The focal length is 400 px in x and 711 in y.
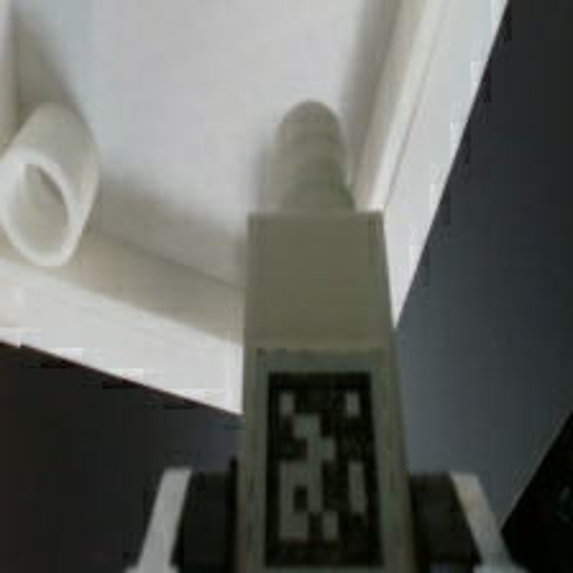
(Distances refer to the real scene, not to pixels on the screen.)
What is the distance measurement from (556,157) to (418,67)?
93 millimetres

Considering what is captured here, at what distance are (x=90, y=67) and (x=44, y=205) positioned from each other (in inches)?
1.60

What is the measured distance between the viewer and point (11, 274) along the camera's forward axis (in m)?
0.18

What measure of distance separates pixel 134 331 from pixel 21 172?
5.8cm

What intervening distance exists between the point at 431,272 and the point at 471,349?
4.6cm

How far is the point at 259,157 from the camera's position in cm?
18.5

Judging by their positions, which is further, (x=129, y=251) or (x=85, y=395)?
(x=85, y=395)

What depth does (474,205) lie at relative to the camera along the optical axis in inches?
8.07

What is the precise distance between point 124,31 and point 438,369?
0.20 metres

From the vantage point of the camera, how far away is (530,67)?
0.594ft

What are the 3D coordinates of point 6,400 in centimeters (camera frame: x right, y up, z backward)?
(-16.9, -4.0, -24.0)

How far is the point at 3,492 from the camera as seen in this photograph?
0.27 m

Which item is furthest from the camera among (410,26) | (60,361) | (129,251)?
(60,361)

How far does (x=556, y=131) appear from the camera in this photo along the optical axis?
0.632 feet

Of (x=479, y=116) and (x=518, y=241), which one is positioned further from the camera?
(x=518, y=241)

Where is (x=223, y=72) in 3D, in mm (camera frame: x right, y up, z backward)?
(-28, 50, -172)

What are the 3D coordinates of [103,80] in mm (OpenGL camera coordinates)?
(-79, 48, -171)

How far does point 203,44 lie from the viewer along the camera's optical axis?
0.17m

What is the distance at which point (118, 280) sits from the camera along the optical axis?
186mm

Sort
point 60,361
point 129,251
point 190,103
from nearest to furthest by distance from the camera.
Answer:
1. point 190,103
2. point 129,251
3. point 60,361

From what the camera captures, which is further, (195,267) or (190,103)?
(195,267)

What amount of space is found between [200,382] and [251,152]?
0.07 m

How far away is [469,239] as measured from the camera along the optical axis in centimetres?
21.2
